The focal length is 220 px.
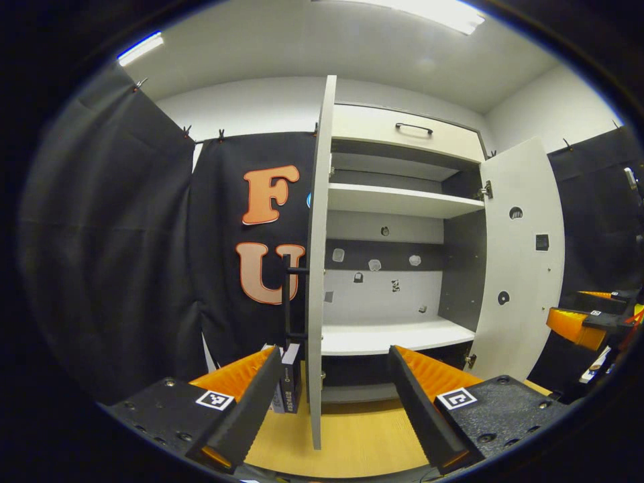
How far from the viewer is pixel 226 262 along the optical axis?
968 millimetres

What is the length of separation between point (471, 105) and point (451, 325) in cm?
192.9

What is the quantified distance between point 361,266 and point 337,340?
326mm

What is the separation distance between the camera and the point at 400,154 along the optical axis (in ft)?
1.834

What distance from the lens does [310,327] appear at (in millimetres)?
223

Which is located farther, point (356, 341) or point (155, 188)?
point (155, 188)

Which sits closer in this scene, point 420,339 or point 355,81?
point 420,339

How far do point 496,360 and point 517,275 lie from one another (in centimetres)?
27.9

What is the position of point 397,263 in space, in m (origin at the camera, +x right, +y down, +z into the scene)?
(0.285, 0.094, 0.773)

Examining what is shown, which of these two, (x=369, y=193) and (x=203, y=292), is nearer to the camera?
(x=369, y=193)

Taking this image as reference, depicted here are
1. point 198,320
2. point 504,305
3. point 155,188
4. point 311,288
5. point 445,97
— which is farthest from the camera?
point 445,97

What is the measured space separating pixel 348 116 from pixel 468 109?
1.609 m

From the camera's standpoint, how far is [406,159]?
0.593m

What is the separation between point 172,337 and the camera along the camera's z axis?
2.494 feet

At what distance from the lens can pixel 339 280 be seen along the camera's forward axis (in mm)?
768

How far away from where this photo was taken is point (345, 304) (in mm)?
765

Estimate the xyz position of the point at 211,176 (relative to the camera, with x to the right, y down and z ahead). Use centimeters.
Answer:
(-58.9, -38.8, 98.7)

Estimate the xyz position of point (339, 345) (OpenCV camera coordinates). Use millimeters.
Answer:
(43, 309, 500)

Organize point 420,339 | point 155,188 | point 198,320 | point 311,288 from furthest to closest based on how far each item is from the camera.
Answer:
point 198,320
point 155,188
point 420,339
point 311,288

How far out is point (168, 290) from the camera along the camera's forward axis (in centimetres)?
79.6

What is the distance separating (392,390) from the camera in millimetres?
477

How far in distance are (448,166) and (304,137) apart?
75.0 cm

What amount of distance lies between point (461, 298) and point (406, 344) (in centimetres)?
30.8
